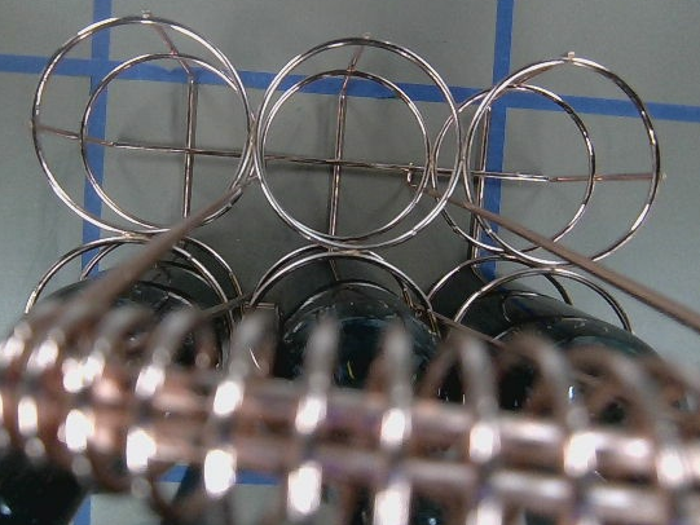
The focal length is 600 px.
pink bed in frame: NO
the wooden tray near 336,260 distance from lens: not visible
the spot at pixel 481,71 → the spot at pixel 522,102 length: 3 centimeters
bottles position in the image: 340,327
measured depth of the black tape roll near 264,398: black tape roll not visible
